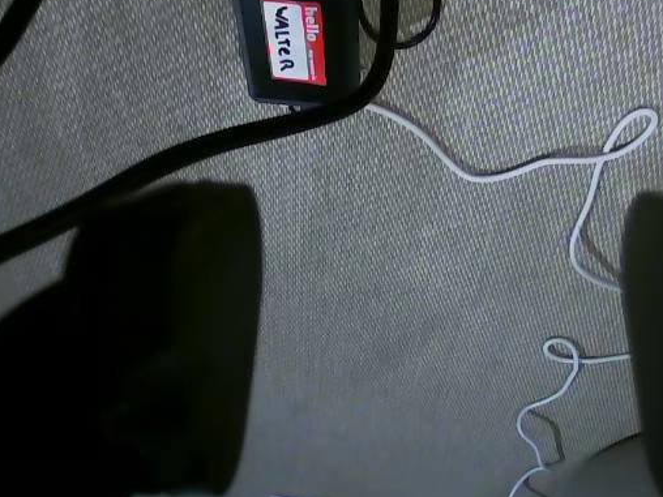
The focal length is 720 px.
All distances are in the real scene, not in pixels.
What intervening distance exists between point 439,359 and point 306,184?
1.179ft

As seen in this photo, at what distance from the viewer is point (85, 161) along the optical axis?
91.8cm

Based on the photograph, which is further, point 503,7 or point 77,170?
point 77,170

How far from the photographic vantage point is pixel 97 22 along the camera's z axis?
2.587 ft

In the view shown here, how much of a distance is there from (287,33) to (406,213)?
0.897ft

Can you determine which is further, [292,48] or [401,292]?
[401,292]

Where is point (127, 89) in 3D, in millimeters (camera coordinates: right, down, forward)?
(-218, -172, 839)

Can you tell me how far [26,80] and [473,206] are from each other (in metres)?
0.51

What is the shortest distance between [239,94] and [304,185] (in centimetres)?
12.8

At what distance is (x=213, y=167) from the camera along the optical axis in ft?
2.87

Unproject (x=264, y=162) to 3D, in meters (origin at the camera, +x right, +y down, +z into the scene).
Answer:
(-0.074, -0.098, 0.862)

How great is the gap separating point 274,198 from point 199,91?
15.1 cm

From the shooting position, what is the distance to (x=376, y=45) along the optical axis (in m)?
0.72

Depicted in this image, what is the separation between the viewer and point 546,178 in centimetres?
79.6

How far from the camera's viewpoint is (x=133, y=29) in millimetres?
787

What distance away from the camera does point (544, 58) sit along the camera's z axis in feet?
2.27

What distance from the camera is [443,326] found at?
100.7cm

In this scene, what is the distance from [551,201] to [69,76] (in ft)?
1.81

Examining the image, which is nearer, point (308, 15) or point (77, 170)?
point (308, 15)

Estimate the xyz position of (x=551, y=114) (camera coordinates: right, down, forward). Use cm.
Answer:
(23.1, -14.0, 73.5)

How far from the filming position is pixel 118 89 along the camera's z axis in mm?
842
